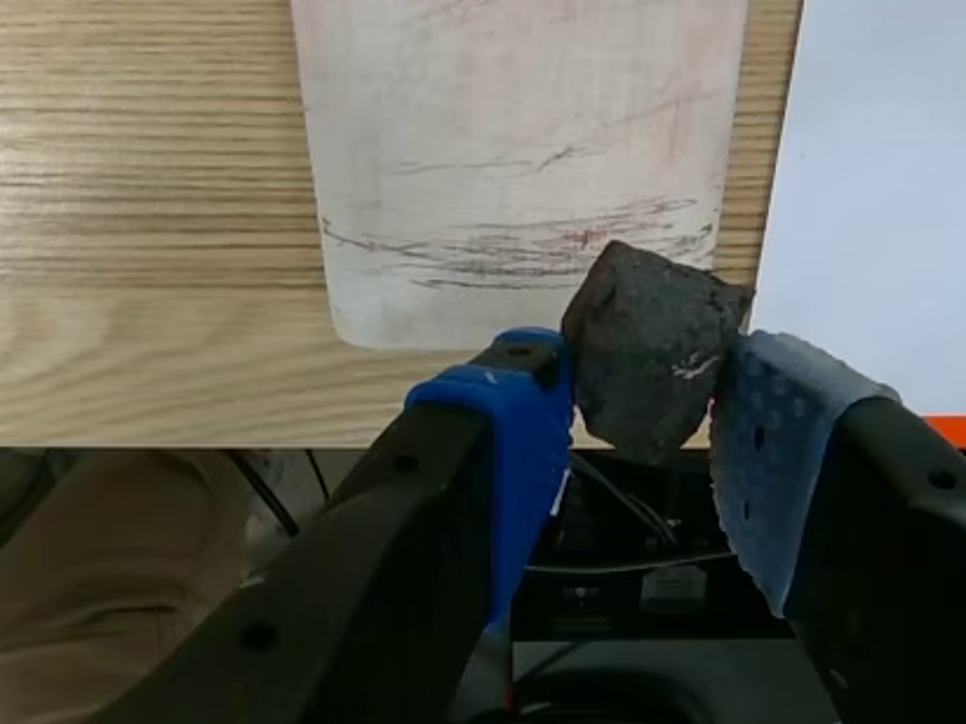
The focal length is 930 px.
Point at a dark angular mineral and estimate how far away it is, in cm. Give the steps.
Pixel: (654, 346)
Edge pixels: (563, 322), (717, 385)
Apparent size = √((717 - 563)² + (385 - 322)²) = 166 px
Actual size ≈ 2.3 cm
Depth = focal length × actual size / apparent size = 930 × 2.3 / 166 = 12.9 cm
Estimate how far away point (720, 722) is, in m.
0.48
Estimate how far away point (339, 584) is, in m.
0.08
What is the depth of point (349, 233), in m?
0.14
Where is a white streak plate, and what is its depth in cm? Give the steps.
Pixel: (520, 38)
Edge pixels: (299, 64), (739, 64)
Apparent size = 739 - 299 = 440 px
Actual size ≈ 6.0 cm
Depth = focal length × actual size / apparent size = 930 × 6.0 / 440 = 12.7 cm
